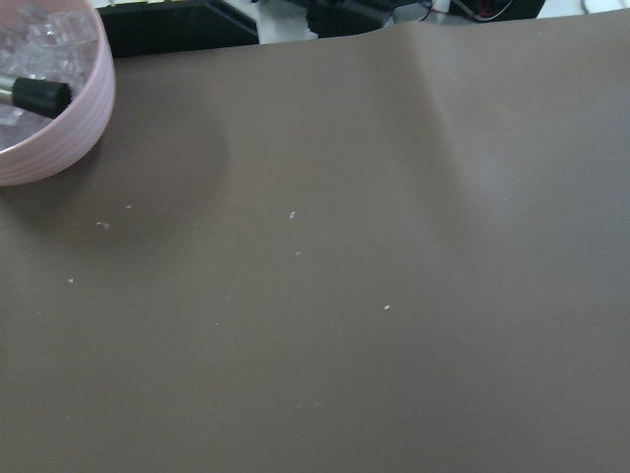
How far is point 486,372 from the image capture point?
0.355 meters

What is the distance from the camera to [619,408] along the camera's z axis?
34.4 centimetres

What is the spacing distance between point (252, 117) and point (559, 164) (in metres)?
0.292

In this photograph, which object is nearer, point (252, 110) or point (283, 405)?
point (283, 405)

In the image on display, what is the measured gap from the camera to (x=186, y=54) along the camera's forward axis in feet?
1.559

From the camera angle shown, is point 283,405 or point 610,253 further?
point 610,253

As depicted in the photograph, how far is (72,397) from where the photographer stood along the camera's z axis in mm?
350

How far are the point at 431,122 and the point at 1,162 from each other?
36.1cm

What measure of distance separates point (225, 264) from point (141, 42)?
0.253 meters

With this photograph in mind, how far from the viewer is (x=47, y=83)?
35.7 cm

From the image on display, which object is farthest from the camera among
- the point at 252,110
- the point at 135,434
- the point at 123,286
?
the point at 252,110

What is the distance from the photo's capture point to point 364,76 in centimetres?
46.3

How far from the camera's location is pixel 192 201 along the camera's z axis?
41.2cm

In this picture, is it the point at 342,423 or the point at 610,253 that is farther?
the point at 610,253

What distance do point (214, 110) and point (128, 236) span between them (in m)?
0.147

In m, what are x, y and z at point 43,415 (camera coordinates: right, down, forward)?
(-0.206, 0.133, 0.345)

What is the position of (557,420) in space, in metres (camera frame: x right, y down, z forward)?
(0.181, 0.135, 0.341)

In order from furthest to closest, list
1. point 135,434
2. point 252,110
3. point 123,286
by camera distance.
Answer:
point 252,110, point 123,286, point 135,434

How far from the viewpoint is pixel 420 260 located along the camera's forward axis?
38.9cm

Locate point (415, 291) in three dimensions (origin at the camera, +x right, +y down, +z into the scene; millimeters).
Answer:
(83, 43, 379)

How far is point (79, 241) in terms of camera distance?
398mm

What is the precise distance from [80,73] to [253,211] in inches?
7.74

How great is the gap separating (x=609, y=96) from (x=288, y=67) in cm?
32.2
